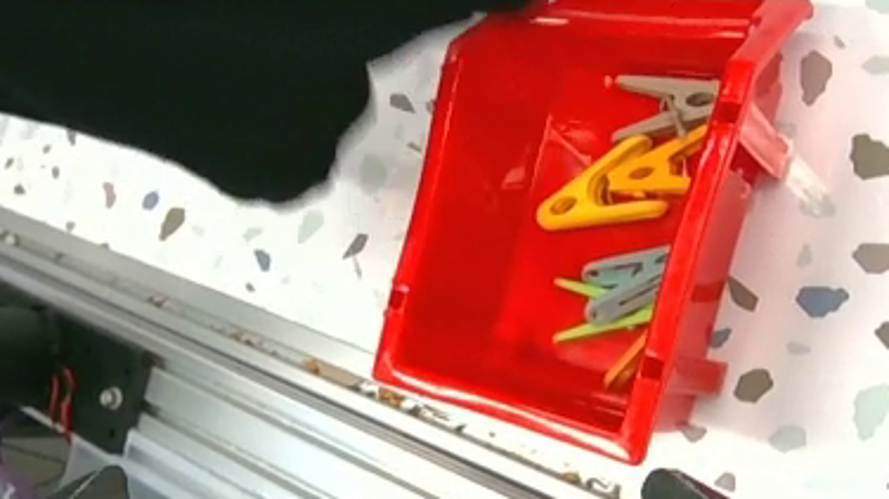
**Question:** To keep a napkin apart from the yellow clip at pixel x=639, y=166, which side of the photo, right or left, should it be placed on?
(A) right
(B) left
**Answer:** B

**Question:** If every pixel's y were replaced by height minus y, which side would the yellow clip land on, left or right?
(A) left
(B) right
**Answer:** B

